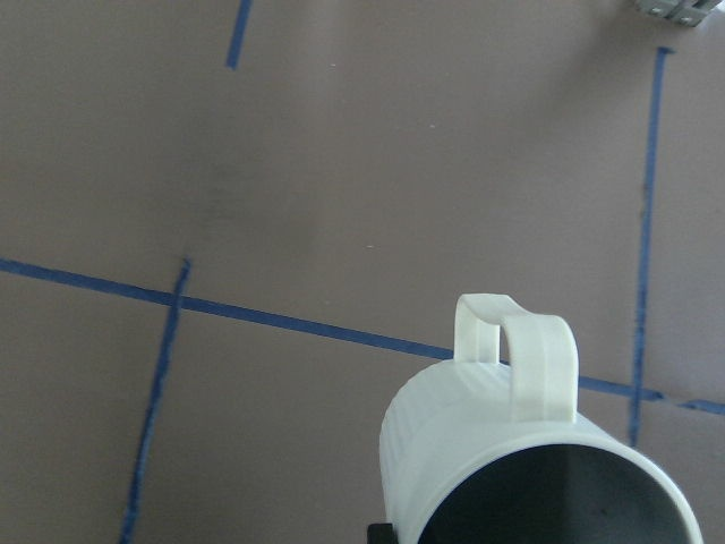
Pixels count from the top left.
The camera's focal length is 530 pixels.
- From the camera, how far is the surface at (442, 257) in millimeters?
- 439 millimeters
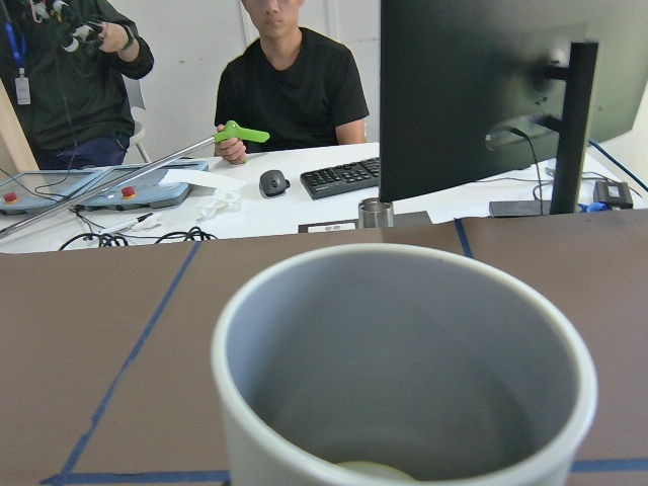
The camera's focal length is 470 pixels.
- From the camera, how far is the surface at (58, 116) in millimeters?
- 1583 millimeters
